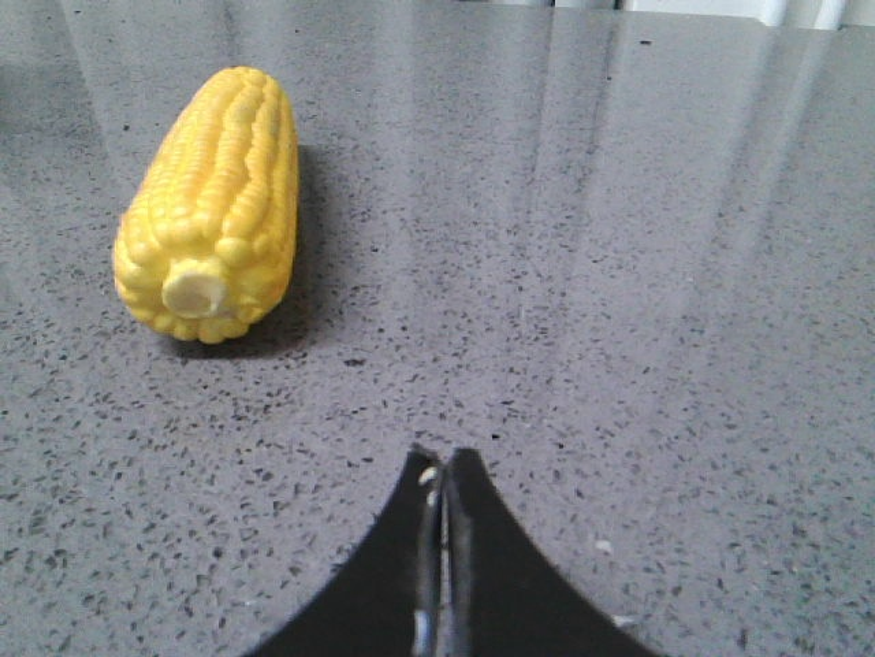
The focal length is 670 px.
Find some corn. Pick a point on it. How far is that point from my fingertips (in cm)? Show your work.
Where the fingertips would meet: pixel (446, 496), depth ~ 11.7 cm
Corn: pixel (212, 199), depth ~ 18.7 cm
Ahead = object depth - fingertip depth = 18.7 - 11.7 = 7.0 cm
Right of the fingertips ~ -6.5 cm
Down from the fingertips ~ -6.4 cm
Distance = sqrt(ahead**2 + right**2 + down**2) = sqrt(7.0**2 + (-6.5)**2 + (-6.4)**2) = 11.5 cm
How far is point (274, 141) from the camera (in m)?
0.233
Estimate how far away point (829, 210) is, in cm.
30.5
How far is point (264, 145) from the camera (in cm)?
22.5
